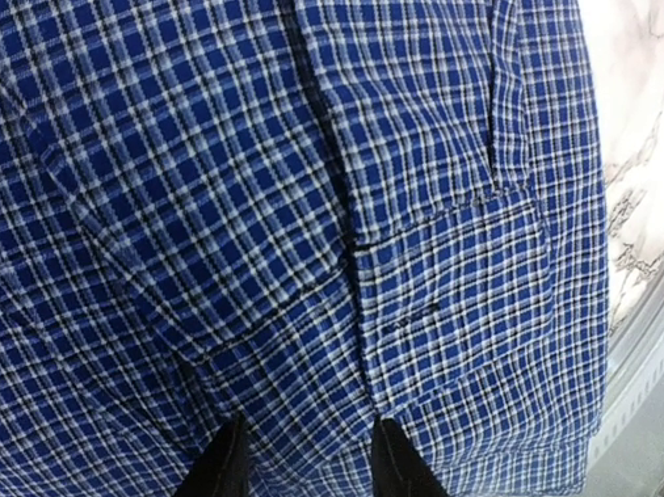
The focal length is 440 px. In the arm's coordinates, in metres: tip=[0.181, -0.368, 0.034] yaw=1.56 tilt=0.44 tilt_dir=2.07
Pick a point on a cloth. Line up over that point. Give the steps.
Cloth: pixel (247, 150)
Spot straight below the gripper: (299, 423)
Offset right in the picture ≈ -0.007 m
Offset up in the picture ≈ 0.065 m
Picture right, in the arm's axes = (cos(yaw), sin(yaw)) = (cos(1.56), sin(1.56)) = (0.011, 1.000)
Picture up, in the arm's axes = (-sin(yaw), cos(yaw)) = (-1.000, 0.011)
Move = offset right × picture right + offset up × picture up = -0.007 × (0.011, 1.000) + 0.065 × (-1.000, 0.011) = (-0.065, -0.006) m
New position = tip + move = (0.181, -0.368) + (-0.065, -0.006) = (0.116, -0.374) m
Length of the move = √((-0.065)² + (-0.006)²) = 0.065 m
Lined up already (within 0.02 m)? 0.065 ≥ 0.02, so no
